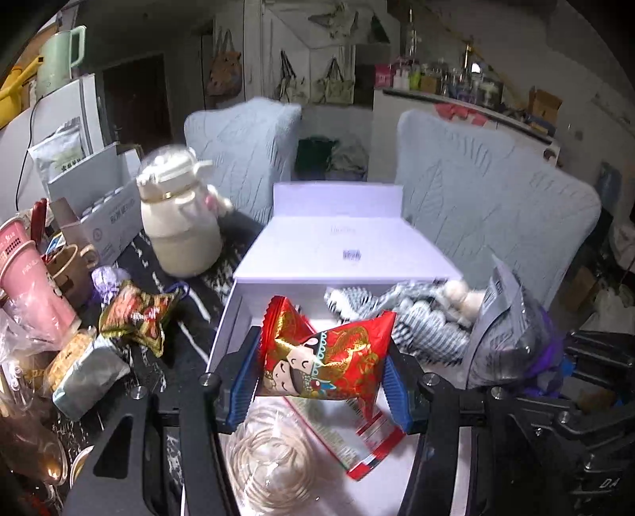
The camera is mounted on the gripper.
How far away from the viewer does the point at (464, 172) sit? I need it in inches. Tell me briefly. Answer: Roughly 14.5 in from the viewpoint.
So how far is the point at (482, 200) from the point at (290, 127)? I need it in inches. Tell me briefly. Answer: 14.1 in
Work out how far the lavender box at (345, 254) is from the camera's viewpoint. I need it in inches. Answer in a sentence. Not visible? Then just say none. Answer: It's roughly 10.0 in from the lens.
